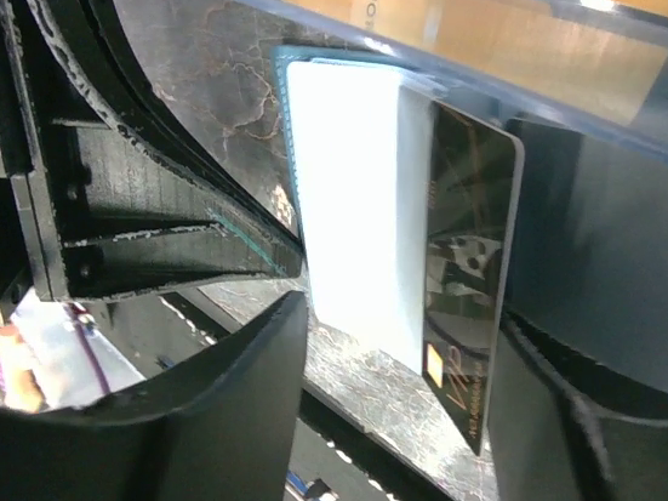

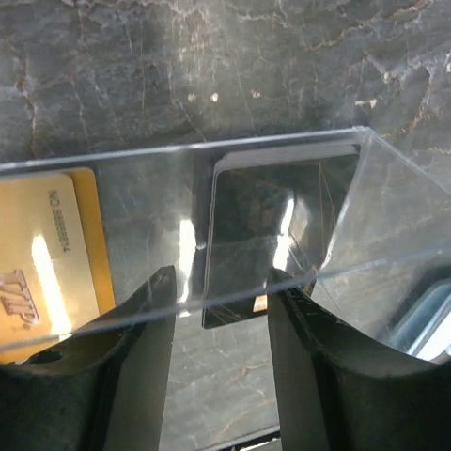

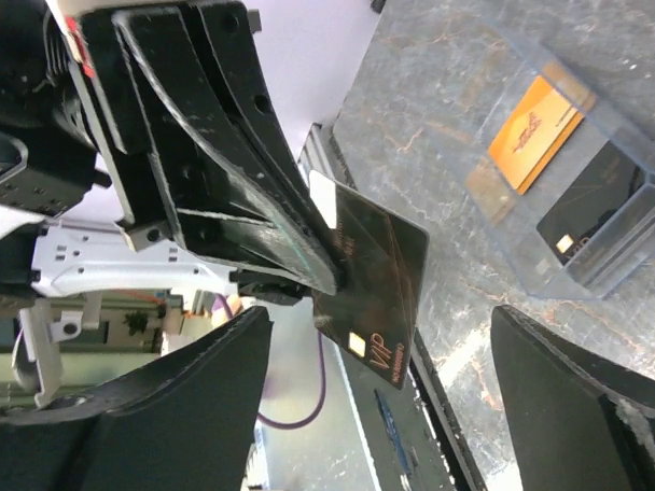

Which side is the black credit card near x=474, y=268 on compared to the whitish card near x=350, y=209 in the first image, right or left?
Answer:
right
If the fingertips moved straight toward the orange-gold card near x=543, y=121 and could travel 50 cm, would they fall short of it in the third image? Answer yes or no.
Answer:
no
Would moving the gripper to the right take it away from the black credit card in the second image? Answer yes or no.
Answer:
no
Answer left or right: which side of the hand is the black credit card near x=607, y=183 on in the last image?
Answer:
right
